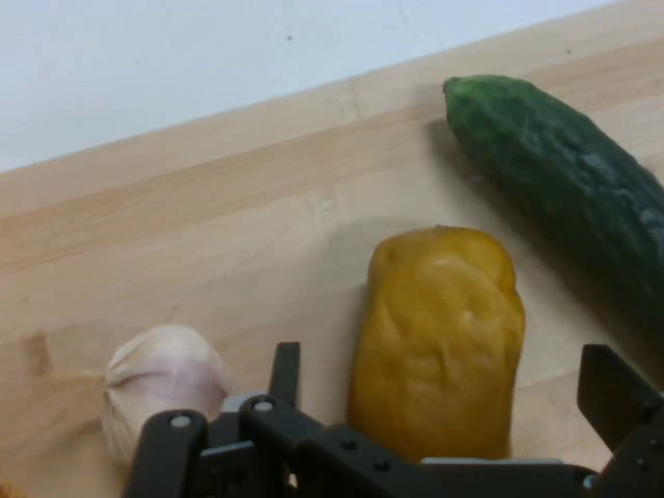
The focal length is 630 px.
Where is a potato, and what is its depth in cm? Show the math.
Pixel: (438, 337)
Edges: (358, 334), (520, 355)
Apparent size = √((520 - 358)² + (355 - 334)²) = 163 px
True size ≈ 5.1 cm
Distance = focal length × true size / apparent size = 630 × 5.1 / 163 = 19.7 cm
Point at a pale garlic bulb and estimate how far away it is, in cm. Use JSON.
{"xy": [166, 379], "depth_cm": 20.3}
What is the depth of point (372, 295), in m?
0.210
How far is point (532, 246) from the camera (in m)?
0.252
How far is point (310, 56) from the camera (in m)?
0.278
